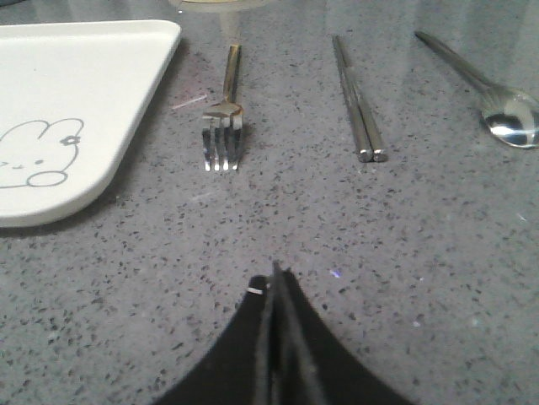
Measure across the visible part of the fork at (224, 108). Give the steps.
Real size ≈ 2.0 cm
Edges: (209, 108), (242, 108)
Apparent size = 242 − 209 = 33 px
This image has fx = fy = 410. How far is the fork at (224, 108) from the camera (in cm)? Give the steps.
Depth = focal length × real size / apparent size = 410 × 2.0 / 33 = 24.8 cm
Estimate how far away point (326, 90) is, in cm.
28.7
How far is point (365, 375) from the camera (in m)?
0.068
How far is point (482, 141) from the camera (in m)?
0.230
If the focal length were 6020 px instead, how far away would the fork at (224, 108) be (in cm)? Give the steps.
Depth = focal length × real size / apparent size = 6020 × 2.0 / 33 = 364.8 cm
